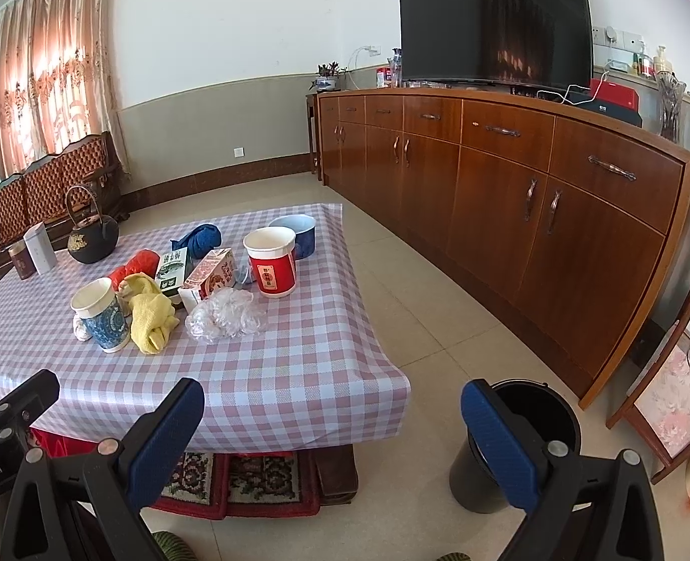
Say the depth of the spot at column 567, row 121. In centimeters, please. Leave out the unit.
56.1
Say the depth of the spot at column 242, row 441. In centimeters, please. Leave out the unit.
31.5
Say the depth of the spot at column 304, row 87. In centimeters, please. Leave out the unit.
241.7
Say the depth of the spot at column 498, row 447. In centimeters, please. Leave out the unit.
7.7
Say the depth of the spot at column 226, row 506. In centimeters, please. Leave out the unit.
44.6
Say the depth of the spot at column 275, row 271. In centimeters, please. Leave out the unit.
38.6
